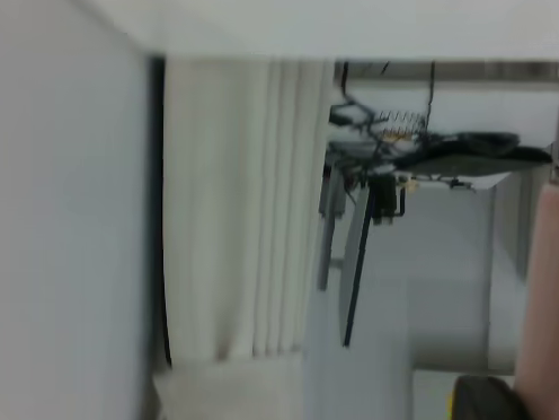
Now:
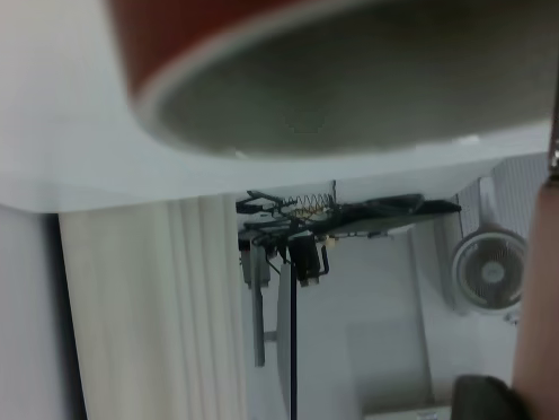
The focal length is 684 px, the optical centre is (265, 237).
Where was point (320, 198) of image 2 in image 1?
[412, 118]
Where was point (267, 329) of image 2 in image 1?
[334, 255]
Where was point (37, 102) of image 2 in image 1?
out of view
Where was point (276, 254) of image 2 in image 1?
[356, 185]
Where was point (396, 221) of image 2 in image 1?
[485, 164]
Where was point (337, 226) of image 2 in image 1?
[422, 160]
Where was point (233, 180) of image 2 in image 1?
[341, 37]
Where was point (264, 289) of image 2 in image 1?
[337, 219]
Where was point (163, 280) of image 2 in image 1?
[253, 140]
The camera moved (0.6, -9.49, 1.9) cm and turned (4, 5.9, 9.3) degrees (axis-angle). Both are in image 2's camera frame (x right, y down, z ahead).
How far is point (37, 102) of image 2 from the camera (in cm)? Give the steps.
Match in image 1: out of view, so can't triangulate
Depth ≈ 36.2 cm
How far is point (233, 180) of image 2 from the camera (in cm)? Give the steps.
Match in image 1: (341, 37)
Lens distortion: small
Corrected for the turn = (341, 37) rotated by (-4, -5.9, -9.3) degrees = (241, 85)
Shift in y = 85 - 180 = -95 px
Pixels from centre = 85 - 237 = -152 px
Depth = (focal length · move down - pixels from centre · move ahead) / shift = (684 · (-9.49) - (-152) · 1.9) / (-95) = (-6491.16 - (-288.8)) / (-95) = -6202.36 / (-95) = 65.3 cm
